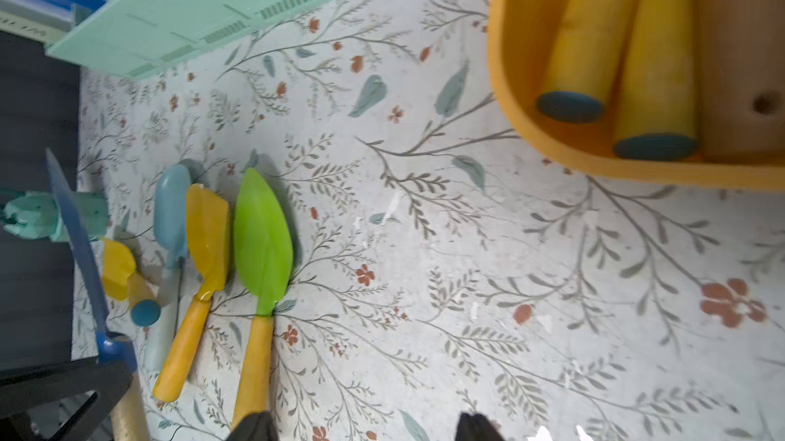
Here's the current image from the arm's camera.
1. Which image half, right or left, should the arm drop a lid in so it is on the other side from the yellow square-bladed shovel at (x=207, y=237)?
Right
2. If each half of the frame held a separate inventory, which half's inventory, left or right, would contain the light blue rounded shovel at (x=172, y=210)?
Left
